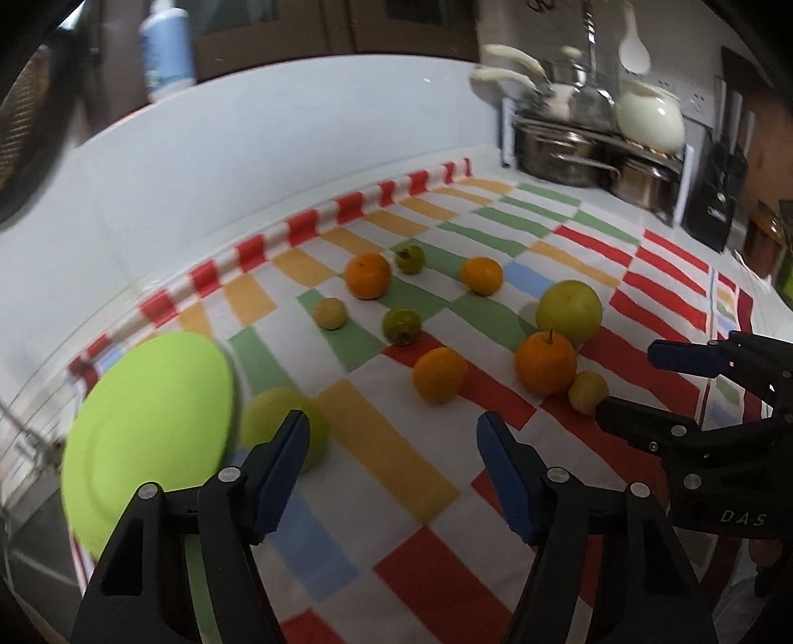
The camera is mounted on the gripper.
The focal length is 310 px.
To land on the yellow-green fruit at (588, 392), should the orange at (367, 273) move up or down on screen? down
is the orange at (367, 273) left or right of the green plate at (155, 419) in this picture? right
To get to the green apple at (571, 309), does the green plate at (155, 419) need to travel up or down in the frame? up
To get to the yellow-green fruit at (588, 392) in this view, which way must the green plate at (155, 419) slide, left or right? right
